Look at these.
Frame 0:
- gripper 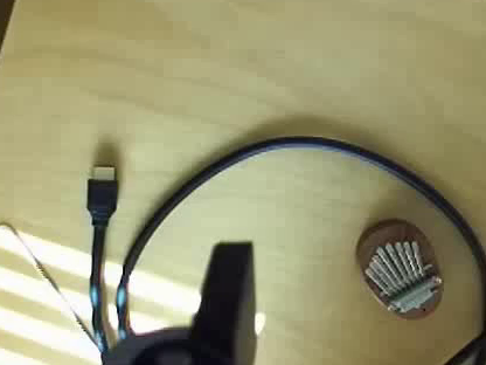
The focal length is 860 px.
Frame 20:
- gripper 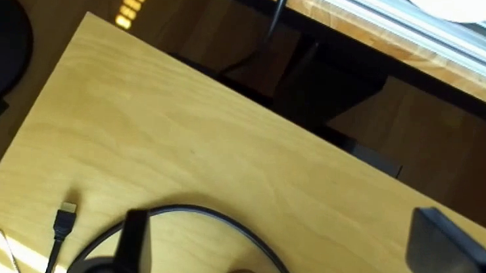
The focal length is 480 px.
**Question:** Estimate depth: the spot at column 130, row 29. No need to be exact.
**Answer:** Around 132 cm.

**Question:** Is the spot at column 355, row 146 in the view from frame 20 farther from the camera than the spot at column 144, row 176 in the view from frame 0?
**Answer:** Yes.

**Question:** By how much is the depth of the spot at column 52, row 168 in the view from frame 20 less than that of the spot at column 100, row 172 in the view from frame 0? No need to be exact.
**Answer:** 9 cm.

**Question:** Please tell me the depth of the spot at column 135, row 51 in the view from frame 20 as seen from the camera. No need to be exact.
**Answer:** Around 52 cm.

